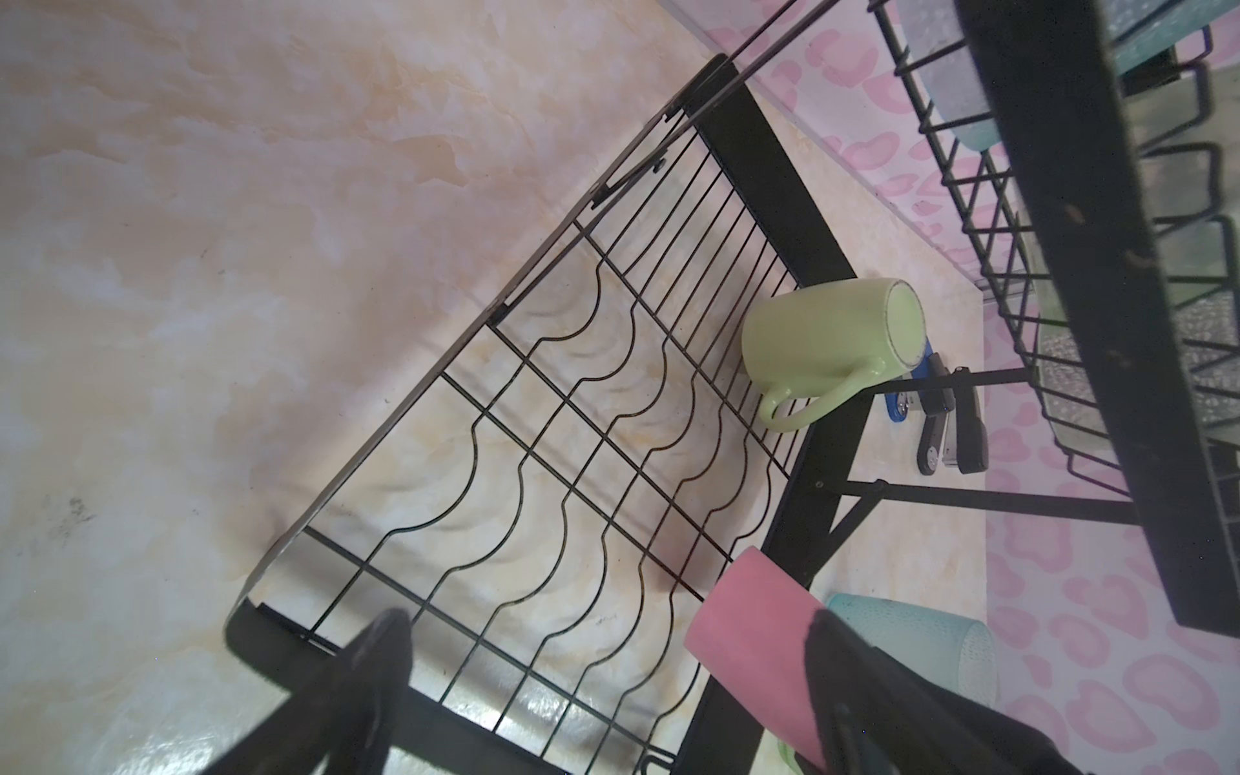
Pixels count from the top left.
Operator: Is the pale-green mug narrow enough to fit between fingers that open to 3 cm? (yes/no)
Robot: No
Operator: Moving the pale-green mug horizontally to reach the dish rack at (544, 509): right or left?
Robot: left
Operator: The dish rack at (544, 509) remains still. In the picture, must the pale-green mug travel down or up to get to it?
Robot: down
